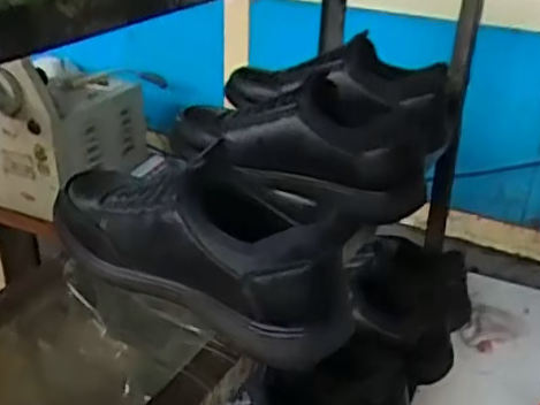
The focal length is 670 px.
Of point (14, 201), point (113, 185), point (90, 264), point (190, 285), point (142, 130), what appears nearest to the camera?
point (190, 285)

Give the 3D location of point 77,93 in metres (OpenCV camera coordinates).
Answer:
(-0.435, -0.246, 1.500)

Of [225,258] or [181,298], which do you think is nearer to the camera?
[225,258]

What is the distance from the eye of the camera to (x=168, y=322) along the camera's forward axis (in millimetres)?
491

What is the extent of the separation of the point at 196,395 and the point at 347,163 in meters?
0.27

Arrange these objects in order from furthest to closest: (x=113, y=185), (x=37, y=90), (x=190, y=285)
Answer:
1. (x=37, y=90)
2. (x=113, y=185)
3. (x=190, y=285)

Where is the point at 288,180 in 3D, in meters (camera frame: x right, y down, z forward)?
(0.018, -0.022, 0.652)

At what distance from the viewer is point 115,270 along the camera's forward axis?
1.666ft

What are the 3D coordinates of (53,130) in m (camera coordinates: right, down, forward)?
(-0.413, -0.137, 1.262)

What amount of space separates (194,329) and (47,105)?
88.1 cm

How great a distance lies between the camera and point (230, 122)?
26.37 inches

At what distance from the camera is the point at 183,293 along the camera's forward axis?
0.47 meters

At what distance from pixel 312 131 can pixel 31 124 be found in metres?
0.81

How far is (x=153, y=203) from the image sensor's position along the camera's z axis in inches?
18.43

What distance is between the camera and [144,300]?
1.637 feet

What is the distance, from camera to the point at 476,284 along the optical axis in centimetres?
123.0

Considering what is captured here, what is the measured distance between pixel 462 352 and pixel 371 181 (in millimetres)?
538

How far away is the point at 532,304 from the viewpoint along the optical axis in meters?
1.18

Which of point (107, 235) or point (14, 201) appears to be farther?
point (14, 201)

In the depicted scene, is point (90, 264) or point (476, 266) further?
point (476, 266)

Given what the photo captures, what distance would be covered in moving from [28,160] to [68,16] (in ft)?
3.66

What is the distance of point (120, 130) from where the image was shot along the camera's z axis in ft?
4.95

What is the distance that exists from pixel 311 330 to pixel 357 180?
0.22 meters
